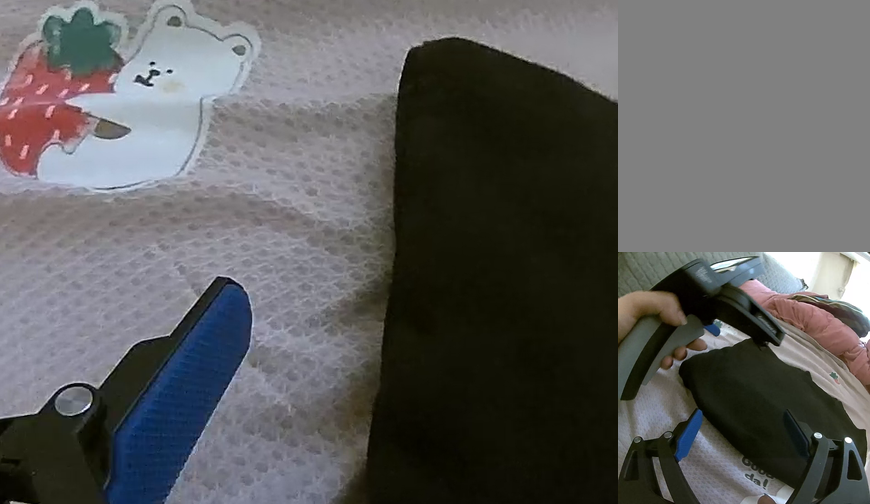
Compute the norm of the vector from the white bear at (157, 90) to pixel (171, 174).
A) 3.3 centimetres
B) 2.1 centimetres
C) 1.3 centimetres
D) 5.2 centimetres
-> A
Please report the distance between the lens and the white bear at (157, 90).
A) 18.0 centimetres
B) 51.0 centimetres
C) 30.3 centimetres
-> A
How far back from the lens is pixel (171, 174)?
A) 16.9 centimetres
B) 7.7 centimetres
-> A
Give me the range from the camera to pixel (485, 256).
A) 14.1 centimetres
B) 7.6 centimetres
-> A
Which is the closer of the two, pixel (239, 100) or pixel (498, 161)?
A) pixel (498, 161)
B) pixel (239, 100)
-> A
